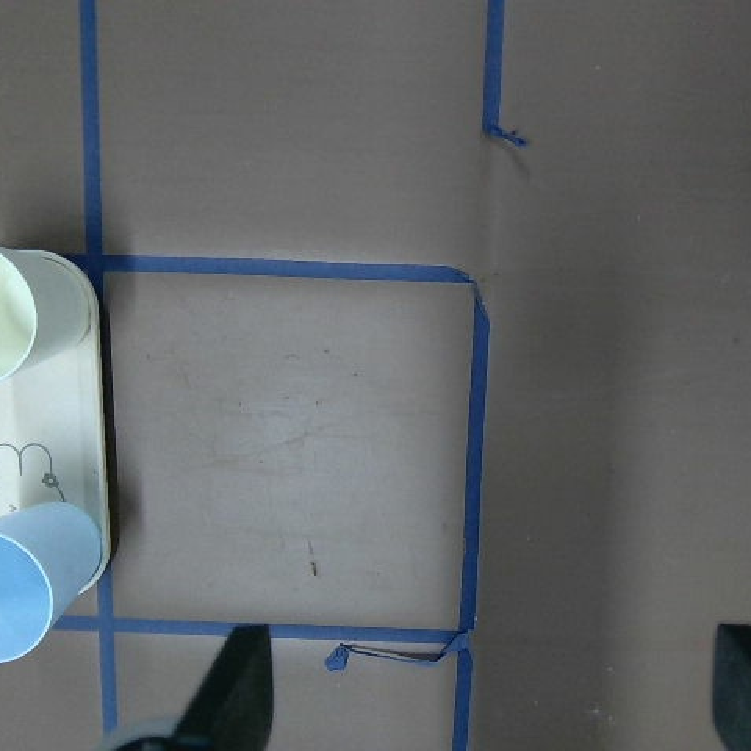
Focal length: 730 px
How far in front of the tool tip does the light blue cup at pixel (13, 570) sit along the tool axis, ignoring sideways offset?
~28.5 centimetres

Tell me the sideways distance I'd have to cover to line up with the light blue cup at pixel (13, 570).
Left 28.6 centimetres

